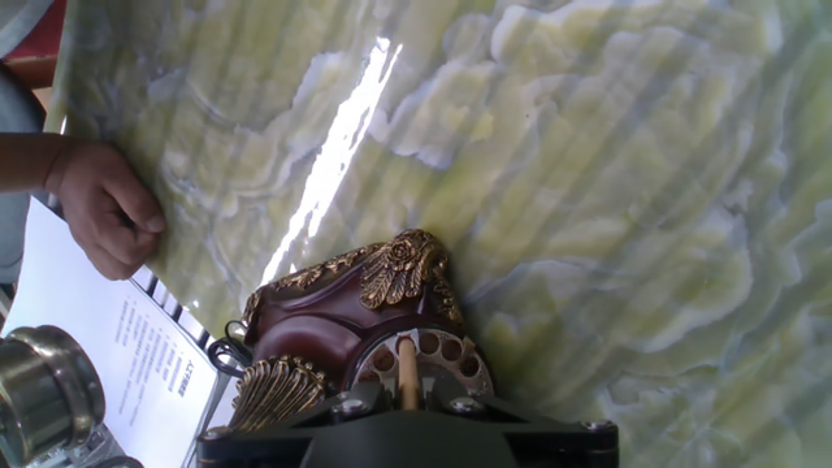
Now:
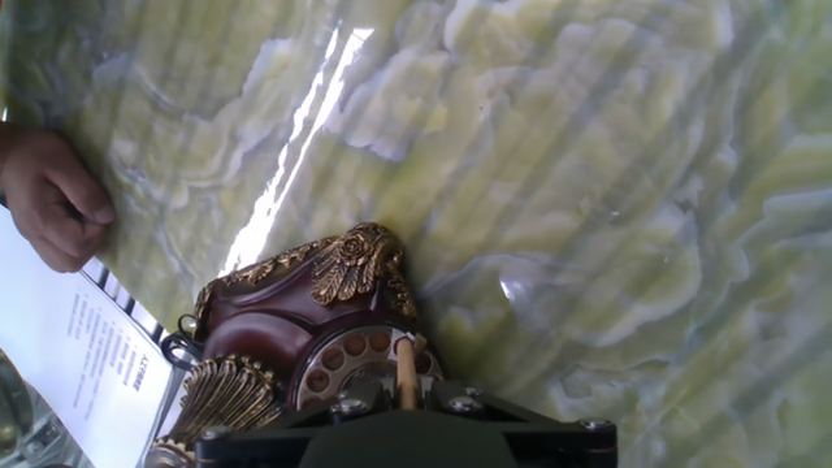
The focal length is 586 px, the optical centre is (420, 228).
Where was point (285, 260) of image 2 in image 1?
[333, 266]
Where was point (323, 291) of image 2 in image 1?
[371, 295]
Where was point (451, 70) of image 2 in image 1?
[498, 79]
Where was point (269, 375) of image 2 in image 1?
[321, 375]
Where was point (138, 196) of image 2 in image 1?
[188, 206]
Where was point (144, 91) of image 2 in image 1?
[197, 105]
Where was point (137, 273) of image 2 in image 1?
[185, 281]
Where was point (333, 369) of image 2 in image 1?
[383, 370]
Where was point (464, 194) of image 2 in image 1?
[510, 200]
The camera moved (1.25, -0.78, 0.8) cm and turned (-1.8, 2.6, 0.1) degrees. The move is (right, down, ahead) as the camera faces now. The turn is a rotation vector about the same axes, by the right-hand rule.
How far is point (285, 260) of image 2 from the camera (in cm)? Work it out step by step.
Same point in image 1: (333, 266)
Lens distortion: small
With the camera's turn undone = (333, 266) rotated by (1.8, -2.6, -0.1) degrees = (306, 248)
Shift in x = 306 - 285 = 21 px
Pixels from centre = 306 - 420 = -114 px
Depth = (focal length * move right - pixels from centre * move ahead) / shift = (586 * 1.25 - (-114) * 0.8) / 21 = (732.5 - (-91.2)) / 21 = 823.7 / 21 = 39.2 cm
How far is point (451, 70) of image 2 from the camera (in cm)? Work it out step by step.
Same point in image 1: (498, 79)
Lens distortion: small
With the camera's turn undone = (498, 79) rotated by (1.8, -2.6, -0.1) degrees = (471, 60)
Shift in x = 471 - 451 = 20 px
Pixels from centre = 471 - 420 = 51 px
Depth = (focal length * move right - pixels from centre * move ahead) / shift = (586 * 1.25 - 51 * 0.8) / 20 = (732.5 - 40.8) / 20 = 691.7 / 20 = 34.6 cm
